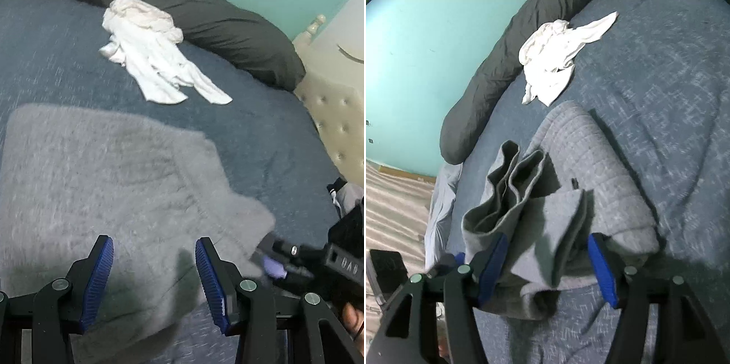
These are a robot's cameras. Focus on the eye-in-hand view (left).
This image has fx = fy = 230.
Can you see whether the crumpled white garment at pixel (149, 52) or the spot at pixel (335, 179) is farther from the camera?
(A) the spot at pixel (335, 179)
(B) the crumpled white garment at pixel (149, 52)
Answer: A
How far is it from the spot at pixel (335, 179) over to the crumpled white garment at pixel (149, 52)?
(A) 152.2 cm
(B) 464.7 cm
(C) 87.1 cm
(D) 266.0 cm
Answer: C
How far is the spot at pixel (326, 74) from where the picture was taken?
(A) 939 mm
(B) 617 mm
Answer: A
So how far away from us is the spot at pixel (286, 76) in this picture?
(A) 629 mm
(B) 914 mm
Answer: B
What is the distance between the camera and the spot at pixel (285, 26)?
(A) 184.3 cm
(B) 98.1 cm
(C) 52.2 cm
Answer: B
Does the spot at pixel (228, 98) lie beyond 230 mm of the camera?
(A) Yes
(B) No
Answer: A
